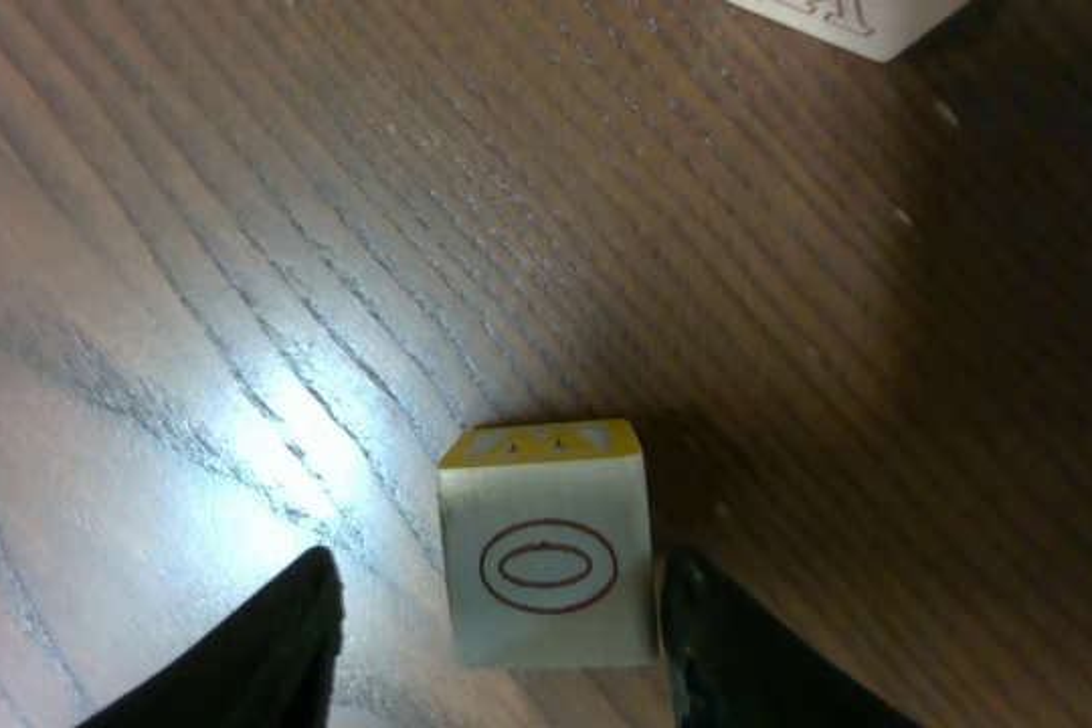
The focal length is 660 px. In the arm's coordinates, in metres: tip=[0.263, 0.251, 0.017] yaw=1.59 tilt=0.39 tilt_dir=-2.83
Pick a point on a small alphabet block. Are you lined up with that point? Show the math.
Small alphabet block: at (542, 494)
Spot straight below the gripper: (488, 602)
Offset right in the image: about 0.007 m
Offset up in the image: about 0.016 m
Image right, in the arm's axes = (cos(yaw), sin(yaw)) = (cos(1.59), sin(1.59)) = (-0.019, 1.000)
Image up, in the arm's axes = (-sin(yaw), cos(yaw)) = (-1.000, -0.019)
Move = offset right * image right + offset up * image up = 0.007 * (-0.019, 1.000) + 0.016 * (-1.000, -0.019) = (-0.016, 0.007) m
New position = tip + move = (0.263, 0.251) + (-0.016, 0.007) = (0.247, 0.258) m
Distance to move = sqrt((-0.016)^2 + 0.007^2) = 0.017 m
Lined up (within 0.02 m)? 0.017 < 0.02, so yes
